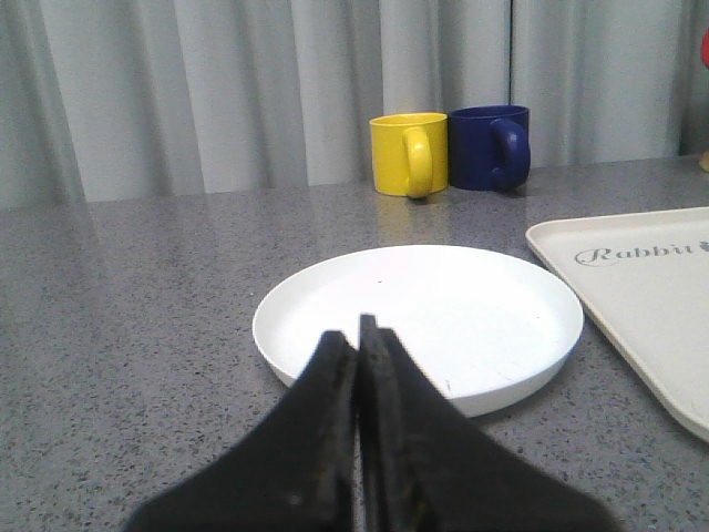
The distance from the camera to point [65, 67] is 63.8 cm.
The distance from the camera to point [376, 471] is 9.1 cm.
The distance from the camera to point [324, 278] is 38.2 cm.
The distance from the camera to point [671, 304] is 32.2 cm.
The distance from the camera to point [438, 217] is 52.2 cm.
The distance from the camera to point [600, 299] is 33.6 cm.
